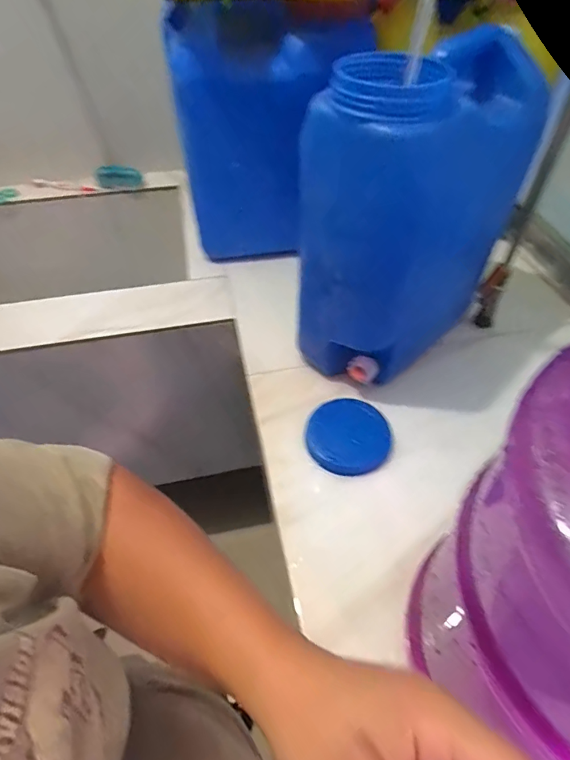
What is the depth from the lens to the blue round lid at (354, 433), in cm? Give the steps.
Opposite edges: (304, 437), (392, 437)
True size parallel to the image plane ≈ 12.6 cm
Apparent size = 392 - 304 = 88 px
Focal length ≈ 460 px
Depth = focal length × true size / apparent size = 460 × 12.6 / 88 = 65.9 cm
